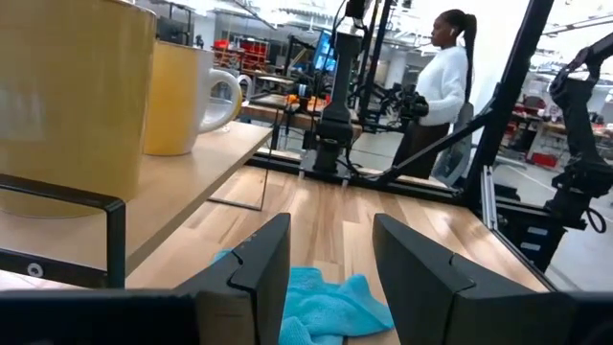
1. I need to know: is pixel 234,91 over 20 centimetres from the camera? Answer yes or no.
Yes
2. How far does pixel 371,320 lie from the point of view of this shot? Round it. Say it as you would aloud.
Thirty-two centimetres
3. Looking at this photo, would you say pixel 309,26 is nearer to the camera than pixel 155,99? Answer yes or no.
No
